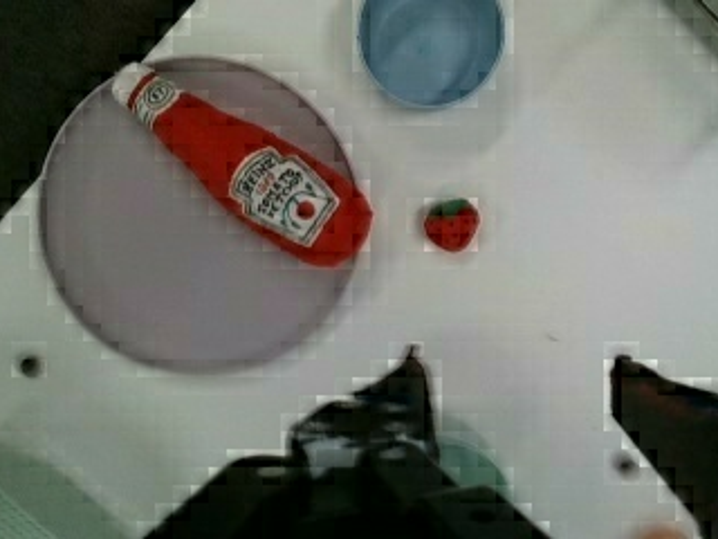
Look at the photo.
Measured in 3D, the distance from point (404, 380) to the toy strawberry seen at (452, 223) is 378 mm.
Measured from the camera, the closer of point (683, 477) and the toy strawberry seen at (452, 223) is point (683, 477).
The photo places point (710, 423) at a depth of 132 mm.
